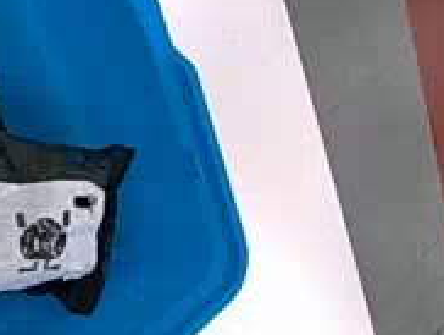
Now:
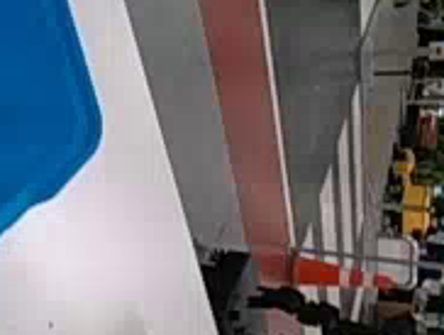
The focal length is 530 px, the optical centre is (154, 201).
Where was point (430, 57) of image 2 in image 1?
out of view
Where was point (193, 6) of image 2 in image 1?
[414, 76]
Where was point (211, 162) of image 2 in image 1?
[428, 251]
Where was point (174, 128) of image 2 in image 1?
[384, 210]
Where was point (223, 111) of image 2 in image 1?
out of view
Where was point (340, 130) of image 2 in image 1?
out of view
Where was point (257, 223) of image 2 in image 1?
out of view
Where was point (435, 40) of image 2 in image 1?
out of view
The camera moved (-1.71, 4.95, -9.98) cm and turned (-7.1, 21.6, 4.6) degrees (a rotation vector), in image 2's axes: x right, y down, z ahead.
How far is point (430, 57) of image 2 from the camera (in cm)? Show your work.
In image 1: out of view, so can't triangulate
Depth ~ 927.1 cm
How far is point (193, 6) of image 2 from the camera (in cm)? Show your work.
In image 1: (414, 76)
Lens distortion: small
Without the rotation = (414, 76) rotated by (7.1, -21.6, -4.6) degrees = (189, 8)
Shift in x = 189 - 193 = -4 px, too small to triangulate
Depth ~ 243.1 cm
